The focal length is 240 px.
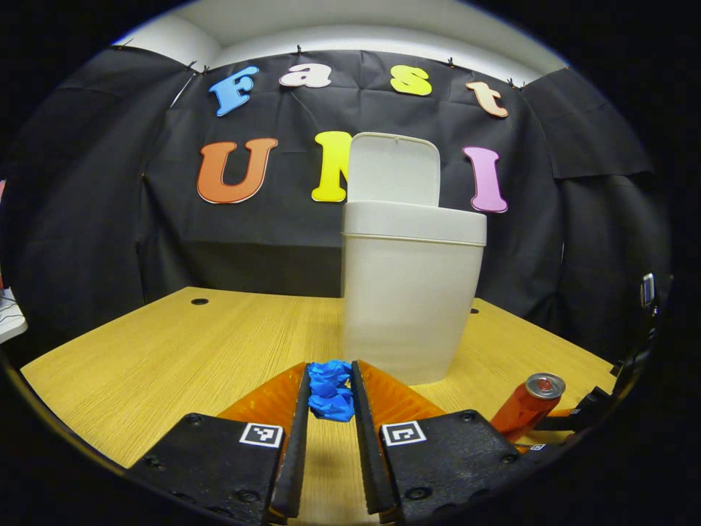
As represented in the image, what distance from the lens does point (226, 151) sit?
64.8 cm

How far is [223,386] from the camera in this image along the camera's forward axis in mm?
244

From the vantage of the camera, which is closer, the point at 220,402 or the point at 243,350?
the point at 220,402

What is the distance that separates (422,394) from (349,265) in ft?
0.771

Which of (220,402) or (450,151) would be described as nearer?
(220,402)

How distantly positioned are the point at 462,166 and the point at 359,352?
0.779 meters

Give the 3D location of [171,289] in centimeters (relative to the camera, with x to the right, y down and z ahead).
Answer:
(-63.9, 10.6, 65.0)

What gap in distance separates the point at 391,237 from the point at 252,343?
0.329 meters

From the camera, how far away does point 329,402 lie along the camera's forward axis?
0.348ft

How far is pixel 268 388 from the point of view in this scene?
10.3cm

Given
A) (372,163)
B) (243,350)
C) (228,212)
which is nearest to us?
(243,350)

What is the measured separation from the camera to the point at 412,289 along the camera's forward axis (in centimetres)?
26.1

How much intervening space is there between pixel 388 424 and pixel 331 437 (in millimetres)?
196

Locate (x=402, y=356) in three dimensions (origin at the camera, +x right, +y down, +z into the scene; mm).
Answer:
(72, 141, 283)

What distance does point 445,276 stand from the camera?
260mm

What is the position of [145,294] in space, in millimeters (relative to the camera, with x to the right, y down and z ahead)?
(-751, 129, 604)

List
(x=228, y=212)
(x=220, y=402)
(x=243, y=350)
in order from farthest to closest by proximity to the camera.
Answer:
1. (x=228, y=212)
2. (x=243, y=350)
3. (x=220, y=402)

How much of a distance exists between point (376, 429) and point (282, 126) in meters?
0.911

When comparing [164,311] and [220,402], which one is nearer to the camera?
[220,402]

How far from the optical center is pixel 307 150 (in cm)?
69.1

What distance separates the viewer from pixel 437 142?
0.706 meters

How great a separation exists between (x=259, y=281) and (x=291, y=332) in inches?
11.58

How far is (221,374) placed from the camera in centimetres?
27.0
